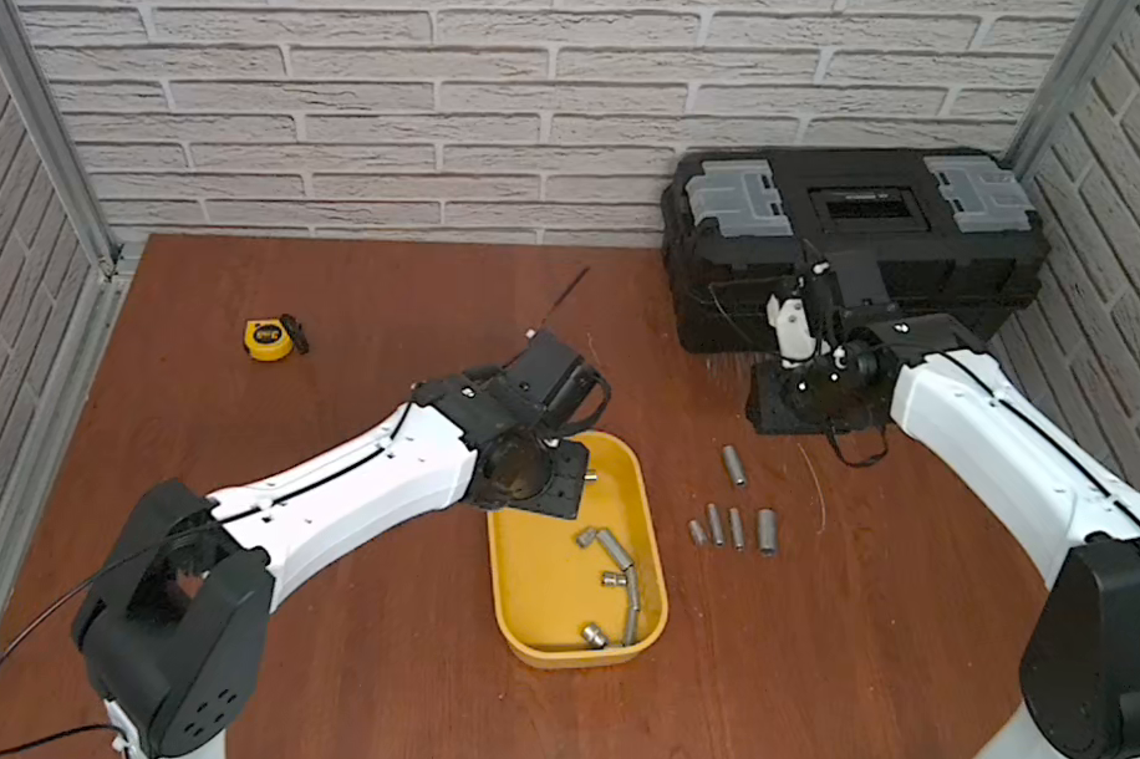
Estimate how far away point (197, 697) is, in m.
0.469
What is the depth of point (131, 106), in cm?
109.1
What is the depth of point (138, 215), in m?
1.229
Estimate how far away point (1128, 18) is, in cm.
95.9
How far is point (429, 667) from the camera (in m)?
0.882
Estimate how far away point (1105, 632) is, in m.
0.455
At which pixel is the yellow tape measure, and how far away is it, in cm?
(269, 341), 110.3 cm
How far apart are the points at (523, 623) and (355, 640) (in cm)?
16.8
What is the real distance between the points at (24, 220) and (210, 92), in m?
0.267
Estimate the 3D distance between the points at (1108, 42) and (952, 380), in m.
0.634
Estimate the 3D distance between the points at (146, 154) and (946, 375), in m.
0.963
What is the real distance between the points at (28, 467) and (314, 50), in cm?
59.7
